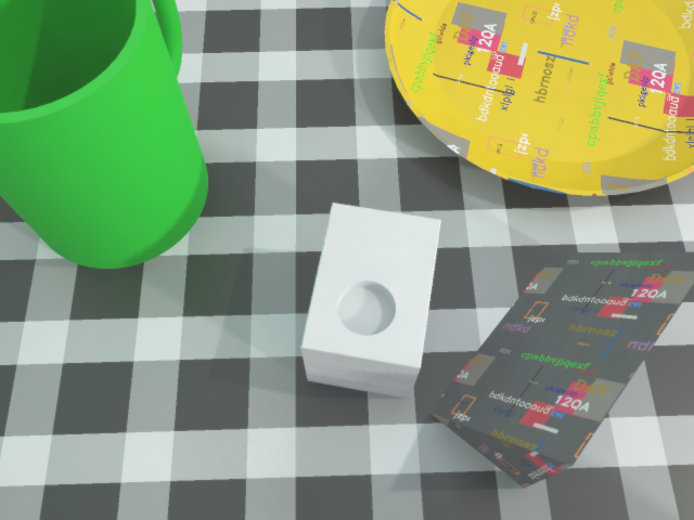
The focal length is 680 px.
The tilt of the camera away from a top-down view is 25°.
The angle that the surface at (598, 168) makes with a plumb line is 68°.
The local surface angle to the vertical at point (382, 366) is 1°.
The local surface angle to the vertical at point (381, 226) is 90°.
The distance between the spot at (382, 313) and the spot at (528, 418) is 0.067 m.
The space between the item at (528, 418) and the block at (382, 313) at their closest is 0.010 m.
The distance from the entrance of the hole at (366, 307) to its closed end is 0.006 m.
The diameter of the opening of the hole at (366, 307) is 0.023 m.
